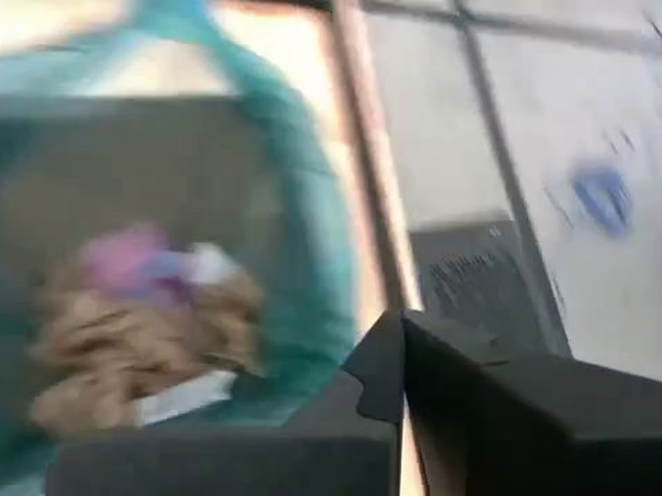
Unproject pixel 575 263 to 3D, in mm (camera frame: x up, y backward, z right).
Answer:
(-59, -1608, 912)

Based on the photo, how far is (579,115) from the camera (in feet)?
6.138

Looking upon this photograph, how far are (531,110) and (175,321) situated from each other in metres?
1.844

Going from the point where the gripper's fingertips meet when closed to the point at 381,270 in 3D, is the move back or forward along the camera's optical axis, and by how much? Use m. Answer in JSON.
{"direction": "forward", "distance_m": 0.404}

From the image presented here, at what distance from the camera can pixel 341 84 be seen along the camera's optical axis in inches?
22.93

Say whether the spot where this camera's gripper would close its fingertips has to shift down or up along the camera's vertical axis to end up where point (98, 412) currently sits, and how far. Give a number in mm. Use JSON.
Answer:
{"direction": "down", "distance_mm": 86}

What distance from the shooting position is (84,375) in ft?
0.991

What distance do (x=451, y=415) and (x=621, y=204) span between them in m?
2.090

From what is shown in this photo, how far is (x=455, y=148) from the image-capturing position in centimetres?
162.1

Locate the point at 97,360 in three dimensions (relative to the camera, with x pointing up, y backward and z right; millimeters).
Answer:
(-75, -305, -156)

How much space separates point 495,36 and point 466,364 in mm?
2153

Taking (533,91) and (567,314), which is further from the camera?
(533,91)

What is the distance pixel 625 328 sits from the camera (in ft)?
5.172

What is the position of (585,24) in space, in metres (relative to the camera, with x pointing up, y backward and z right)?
(1.088, -2.092, 1.236)

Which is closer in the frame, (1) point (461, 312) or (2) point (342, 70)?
(2) point (342, 70)

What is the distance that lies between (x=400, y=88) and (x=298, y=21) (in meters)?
1.123

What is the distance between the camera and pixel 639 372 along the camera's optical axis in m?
1.529

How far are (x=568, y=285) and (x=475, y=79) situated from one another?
2.905 ft

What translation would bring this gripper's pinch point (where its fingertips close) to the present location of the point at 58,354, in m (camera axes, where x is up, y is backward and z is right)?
(-0.052, -0.196, -0.197)

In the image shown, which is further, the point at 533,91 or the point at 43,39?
the point at 533,91

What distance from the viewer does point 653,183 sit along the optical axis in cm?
187.1

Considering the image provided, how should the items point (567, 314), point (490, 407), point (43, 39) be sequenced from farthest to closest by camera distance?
point (567, 314) → point (43, 39) → point (490, 407)

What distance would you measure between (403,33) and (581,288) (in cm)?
117.9

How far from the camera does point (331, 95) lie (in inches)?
22.58

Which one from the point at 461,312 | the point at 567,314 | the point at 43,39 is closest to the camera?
the point at 43,39

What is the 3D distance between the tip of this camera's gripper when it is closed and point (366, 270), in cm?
40.2

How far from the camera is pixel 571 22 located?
6.772 ft
